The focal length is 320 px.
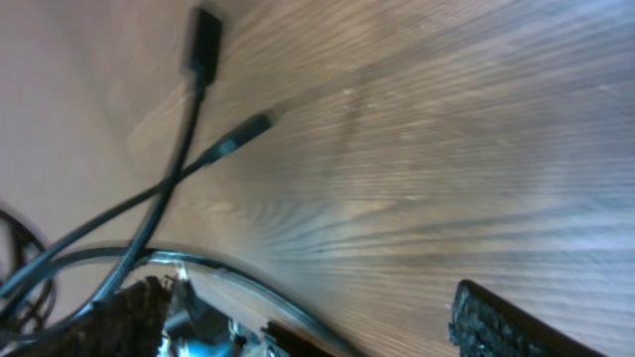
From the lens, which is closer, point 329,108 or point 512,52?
point 512,52

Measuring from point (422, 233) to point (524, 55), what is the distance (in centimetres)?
12.1

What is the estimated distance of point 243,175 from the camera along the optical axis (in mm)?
372

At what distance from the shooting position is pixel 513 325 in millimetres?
68

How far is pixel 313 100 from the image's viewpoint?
0.243 m

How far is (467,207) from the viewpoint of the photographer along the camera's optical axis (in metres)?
0.185

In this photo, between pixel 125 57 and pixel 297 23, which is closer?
pixel 297 23

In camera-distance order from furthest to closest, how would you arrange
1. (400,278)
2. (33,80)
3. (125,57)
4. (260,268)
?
1. (33,80)
2. (125,57)
3. (260,268)
4. (400,278)

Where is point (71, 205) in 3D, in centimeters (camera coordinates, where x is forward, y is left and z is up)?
(68.0, 51.7, -6.1)

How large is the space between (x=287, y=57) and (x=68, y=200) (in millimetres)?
676

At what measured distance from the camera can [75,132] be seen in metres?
0.694

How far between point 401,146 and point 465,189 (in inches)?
1.80

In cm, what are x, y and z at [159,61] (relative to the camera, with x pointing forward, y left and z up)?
(42.5, 20.7, 15.3)

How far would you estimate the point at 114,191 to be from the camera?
732mm

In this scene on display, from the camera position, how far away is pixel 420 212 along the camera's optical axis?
0.692ft

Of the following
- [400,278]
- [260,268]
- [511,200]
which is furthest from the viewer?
[260,268]

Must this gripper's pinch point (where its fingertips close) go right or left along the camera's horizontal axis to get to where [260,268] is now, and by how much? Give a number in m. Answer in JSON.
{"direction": "left", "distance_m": 0.075}

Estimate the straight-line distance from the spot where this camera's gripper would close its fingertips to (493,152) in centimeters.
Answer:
12.3

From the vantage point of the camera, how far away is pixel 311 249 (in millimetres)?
328

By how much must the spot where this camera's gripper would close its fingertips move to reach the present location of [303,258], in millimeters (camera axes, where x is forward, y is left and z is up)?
(252, 12, -53)

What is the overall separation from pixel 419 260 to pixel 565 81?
14.0 centimetres

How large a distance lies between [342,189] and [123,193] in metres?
0.673

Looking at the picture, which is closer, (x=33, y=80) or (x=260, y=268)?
(x=260, y=268)

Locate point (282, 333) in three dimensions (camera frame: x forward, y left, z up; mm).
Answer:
(477, 48, -233)

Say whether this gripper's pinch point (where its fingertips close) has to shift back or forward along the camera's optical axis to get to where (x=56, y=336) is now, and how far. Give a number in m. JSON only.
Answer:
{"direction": "back", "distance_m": 0.036}

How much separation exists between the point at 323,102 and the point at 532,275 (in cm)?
16.7

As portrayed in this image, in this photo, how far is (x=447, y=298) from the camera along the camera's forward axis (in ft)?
0.726
